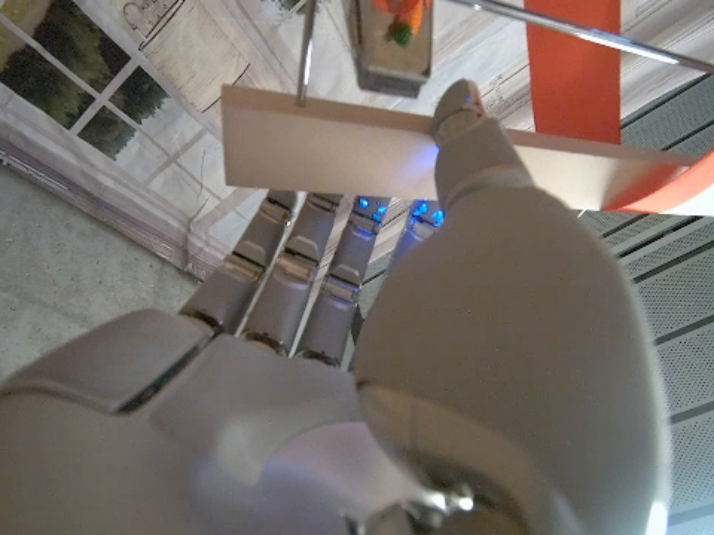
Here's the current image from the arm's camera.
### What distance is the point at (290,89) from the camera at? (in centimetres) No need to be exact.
Somewhere near 56 cm.

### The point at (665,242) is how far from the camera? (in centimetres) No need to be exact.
118 cm from the camera.

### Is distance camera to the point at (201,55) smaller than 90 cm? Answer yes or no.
yes

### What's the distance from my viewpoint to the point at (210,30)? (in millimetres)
The depth is 479 mm.

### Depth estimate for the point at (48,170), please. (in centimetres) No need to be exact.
Depth: 56 cm.

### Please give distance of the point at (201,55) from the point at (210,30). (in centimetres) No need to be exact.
Close to 4 cm.

